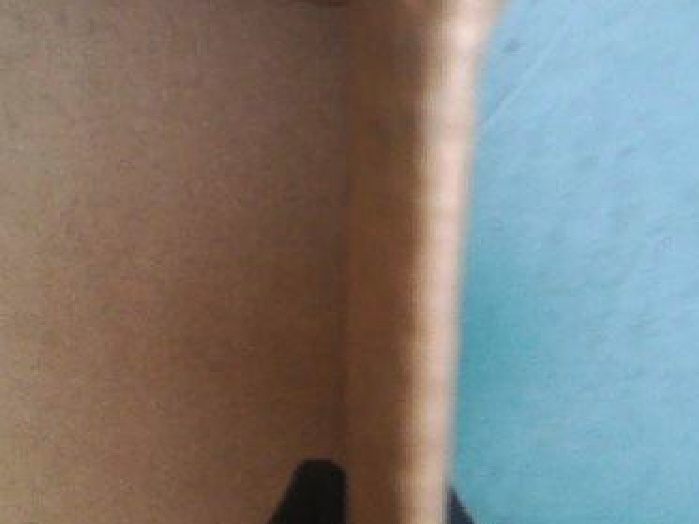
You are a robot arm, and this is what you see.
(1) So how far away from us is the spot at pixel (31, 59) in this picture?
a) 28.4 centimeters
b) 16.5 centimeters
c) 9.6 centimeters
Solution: b) 16.5 centimeters
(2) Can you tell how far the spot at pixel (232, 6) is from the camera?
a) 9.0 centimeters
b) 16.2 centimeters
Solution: b) 16.2 centimeters
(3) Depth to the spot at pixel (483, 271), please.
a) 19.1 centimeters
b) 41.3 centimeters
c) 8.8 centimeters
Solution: a) 19.1 centimeters
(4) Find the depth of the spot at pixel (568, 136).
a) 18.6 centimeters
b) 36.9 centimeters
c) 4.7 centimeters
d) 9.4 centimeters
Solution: a) 18.6 centimeters
